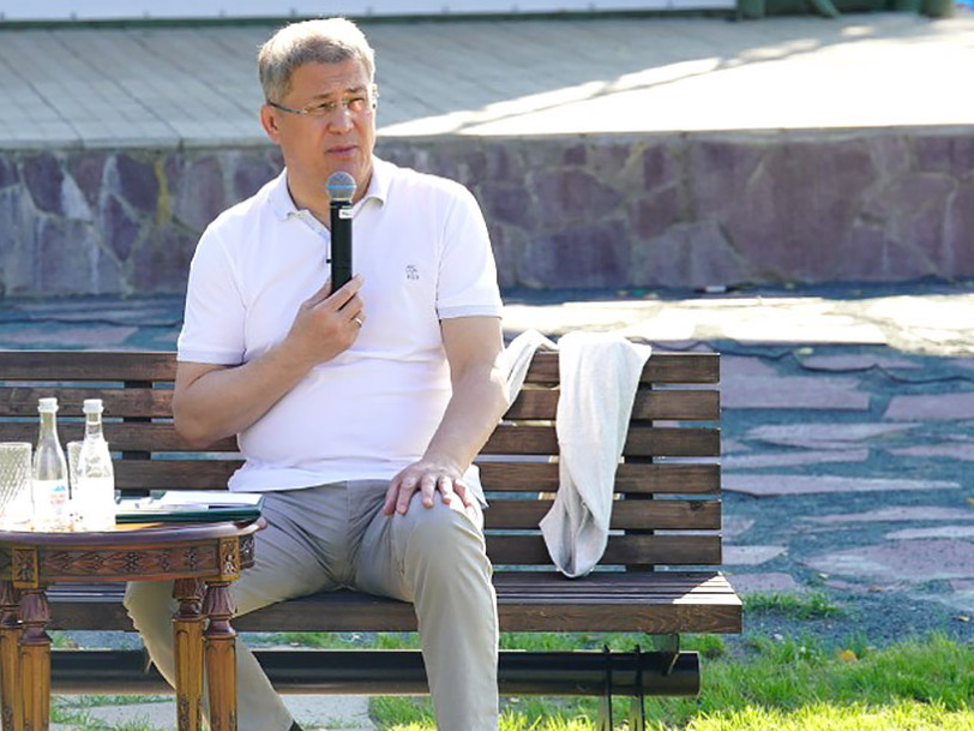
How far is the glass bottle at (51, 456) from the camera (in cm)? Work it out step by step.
Edge pixels: (48, 397), (51, 531)
Physical span ≈ 24.4 cm
Span in pixels = √((51 − 48)² + (531 − 397)²) = 134 px
Focal length ≈ 4770 px
Distance from the camera = focal length × physical span ÷ span in pixels = 4770 × 24.4 ÷ 134 = 868.6 cm
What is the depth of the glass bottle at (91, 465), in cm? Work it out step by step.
Edge pixels: (89, 399), (95, 531)
Physical span ≈ 24.2 cm
Span in pixels = √((95 − 89)² + (531 − 399)²) = 132 px
Distance from the camera = focal length × physical span ÷ span in pixels = 4770 × 24.2 ÷ 132 = 874.5 cm
